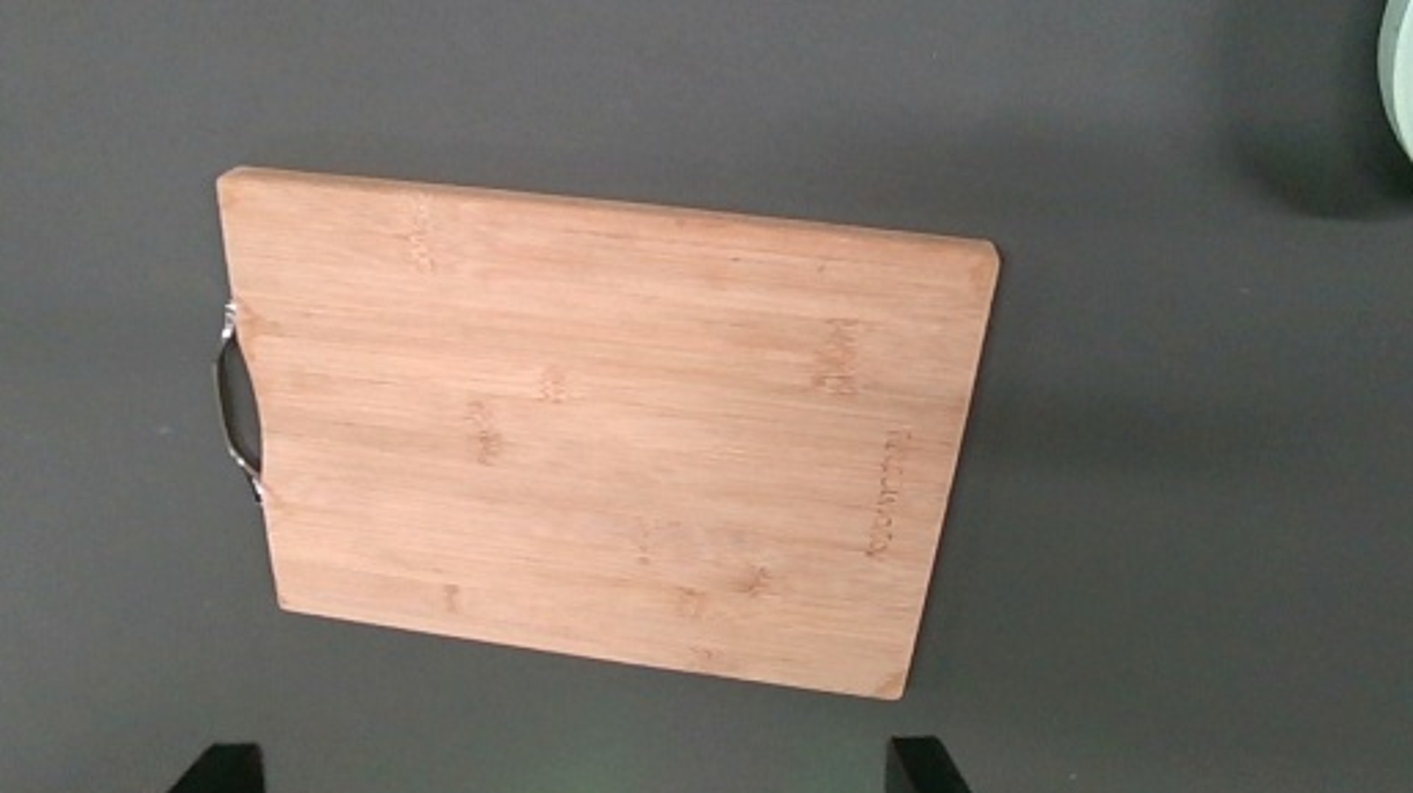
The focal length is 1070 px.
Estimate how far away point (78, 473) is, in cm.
56.4
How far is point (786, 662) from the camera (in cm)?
53.4
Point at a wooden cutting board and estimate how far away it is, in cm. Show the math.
Position in the image: (629, 434)
Edges: (255, 397), (954, 471)
Size in pixels = √((954 - 255)² + (471 - 397)²) = 703 px
Real size ≈ 32.7 cm
Depth = focal length × real size / size in pixels = 1070 × 32.7 / 703 = 49.8 cm
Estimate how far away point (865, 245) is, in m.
0.43
